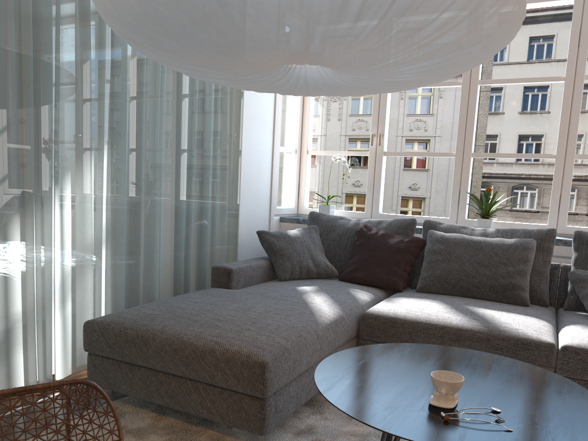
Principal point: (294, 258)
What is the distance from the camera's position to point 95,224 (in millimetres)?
2541

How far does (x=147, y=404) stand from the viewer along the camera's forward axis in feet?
7.79

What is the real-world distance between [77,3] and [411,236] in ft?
7.58

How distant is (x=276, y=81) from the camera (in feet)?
6.57

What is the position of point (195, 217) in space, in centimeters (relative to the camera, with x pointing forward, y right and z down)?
(325, -63, -26)

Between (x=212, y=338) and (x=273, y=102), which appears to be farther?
(x=273, y=102)

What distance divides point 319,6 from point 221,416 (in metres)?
1.49

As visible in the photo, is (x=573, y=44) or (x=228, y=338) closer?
(x=228, y=338)

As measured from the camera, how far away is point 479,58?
68.4 inches

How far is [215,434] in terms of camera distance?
6.95ft

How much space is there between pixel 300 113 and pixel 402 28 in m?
3.06

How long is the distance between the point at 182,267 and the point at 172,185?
0.52 metres

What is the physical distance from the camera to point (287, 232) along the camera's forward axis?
3573 millimetres

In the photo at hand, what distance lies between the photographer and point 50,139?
2.27 metres

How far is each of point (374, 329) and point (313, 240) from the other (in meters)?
1.07

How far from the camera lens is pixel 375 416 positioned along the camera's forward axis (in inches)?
51.1

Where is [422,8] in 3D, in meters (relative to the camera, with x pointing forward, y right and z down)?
(1.33, 0.34, -0.65)

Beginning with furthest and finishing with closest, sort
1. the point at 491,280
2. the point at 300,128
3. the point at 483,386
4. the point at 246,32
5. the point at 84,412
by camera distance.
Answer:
the point at 300,128
the point at 491,280
the point at 84,412
the point at 483,386
the point at 246,32

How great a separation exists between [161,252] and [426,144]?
2336 inches

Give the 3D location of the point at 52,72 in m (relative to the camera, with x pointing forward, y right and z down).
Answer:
(2.24, -1.07, -0.82)

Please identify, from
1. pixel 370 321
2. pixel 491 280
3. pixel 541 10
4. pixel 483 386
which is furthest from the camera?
pixel 541 10

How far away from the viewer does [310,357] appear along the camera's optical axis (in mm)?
2209
